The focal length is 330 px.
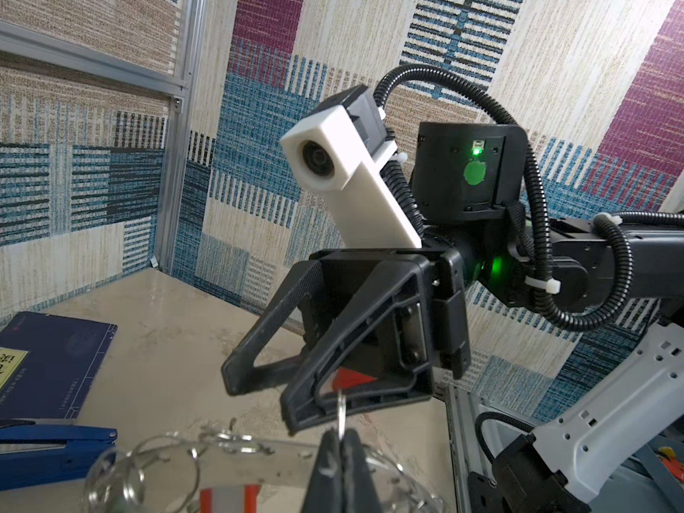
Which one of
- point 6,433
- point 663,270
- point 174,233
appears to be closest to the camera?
point 663,270

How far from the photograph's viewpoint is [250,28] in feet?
2.074

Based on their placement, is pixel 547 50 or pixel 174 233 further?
pixel 174 233

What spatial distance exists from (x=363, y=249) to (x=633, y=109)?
599mm

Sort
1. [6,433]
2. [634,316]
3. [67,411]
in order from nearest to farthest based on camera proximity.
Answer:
[6,433] < [67,411] < [634,316]

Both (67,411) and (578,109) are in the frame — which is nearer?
(67,411)

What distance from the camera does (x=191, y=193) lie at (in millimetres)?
761

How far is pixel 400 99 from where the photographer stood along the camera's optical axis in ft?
1.973

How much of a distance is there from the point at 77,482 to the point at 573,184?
0.800 meters

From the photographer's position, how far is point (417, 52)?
57.5 cm

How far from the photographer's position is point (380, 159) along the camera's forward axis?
17.0 cm

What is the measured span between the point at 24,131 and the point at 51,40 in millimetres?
127

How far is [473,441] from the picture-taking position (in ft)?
1.915

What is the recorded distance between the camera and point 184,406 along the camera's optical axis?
0.469 metres

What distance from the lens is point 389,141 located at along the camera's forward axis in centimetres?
17.8

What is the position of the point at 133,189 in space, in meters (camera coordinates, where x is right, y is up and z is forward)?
(-0.433, 0.130, 0.675)

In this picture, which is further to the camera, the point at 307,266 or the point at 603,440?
the point at 603,440

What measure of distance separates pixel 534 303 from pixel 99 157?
700 mm

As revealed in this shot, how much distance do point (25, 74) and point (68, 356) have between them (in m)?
0.369

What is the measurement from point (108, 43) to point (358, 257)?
0.604 meters

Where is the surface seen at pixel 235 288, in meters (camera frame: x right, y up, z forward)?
(-0.263, -0.071, 0.802)

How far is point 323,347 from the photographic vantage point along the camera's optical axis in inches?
5.36

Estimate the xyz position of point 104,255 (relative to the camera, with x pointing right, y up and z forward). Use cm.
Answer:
(-48.2, 0.2, 66.1)
